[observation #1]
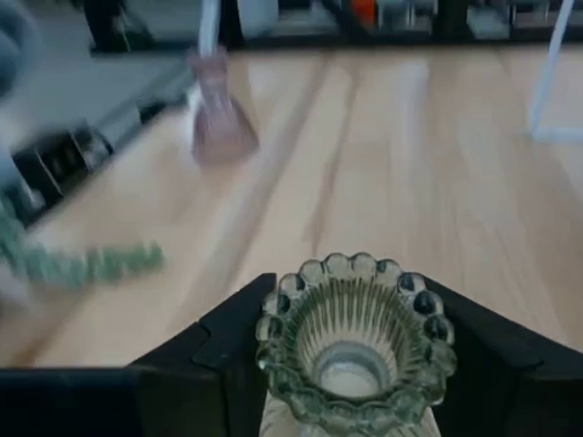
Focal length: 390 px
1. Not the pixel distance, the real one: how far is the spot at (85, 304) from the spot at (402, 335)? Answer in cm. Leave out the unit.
23.3
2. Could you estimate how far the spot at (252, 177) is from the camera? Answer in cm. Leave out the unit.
35.4
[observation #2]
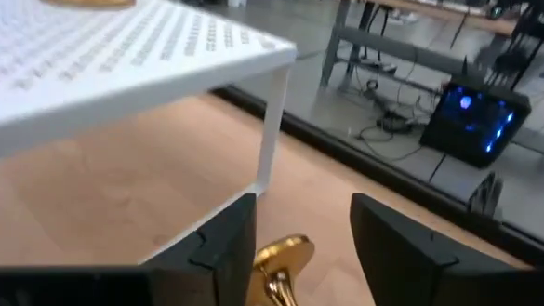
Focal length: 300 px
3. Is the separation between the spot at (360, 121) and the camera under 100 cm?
no
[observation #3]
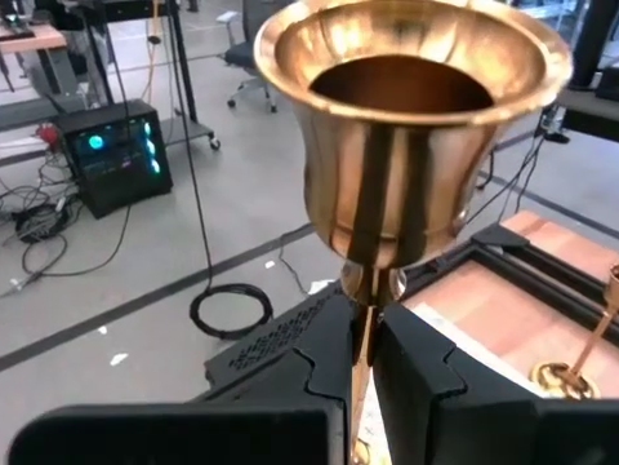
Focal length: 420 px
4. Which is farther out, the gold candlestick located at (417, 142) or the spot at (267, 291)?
spot at (267, 291)
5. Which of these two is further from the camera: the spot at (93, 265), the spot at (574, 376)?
spot at (93, 265)
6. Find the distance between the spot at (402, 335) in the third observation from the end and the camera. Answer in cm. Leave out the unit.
7.6
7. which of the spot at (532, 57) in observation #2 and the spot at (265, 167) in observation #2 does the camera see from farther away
spot at (532, 57) in observation #2
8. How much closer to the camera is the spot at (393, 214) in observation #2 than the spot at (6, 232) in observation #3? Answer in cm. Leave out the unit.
205.2
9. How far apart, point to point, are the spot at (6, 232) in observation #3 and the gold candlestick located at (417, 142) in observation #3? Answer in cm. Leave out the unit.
259.9
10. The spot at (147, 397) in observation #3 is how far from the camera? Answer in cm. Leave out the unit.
136.9
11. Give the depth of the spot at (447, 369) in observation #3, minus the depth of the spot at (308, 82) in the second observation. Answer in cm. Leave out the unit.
-277.7
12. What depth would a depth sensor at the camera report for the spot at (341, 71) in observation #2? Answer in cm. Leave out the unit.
320.9
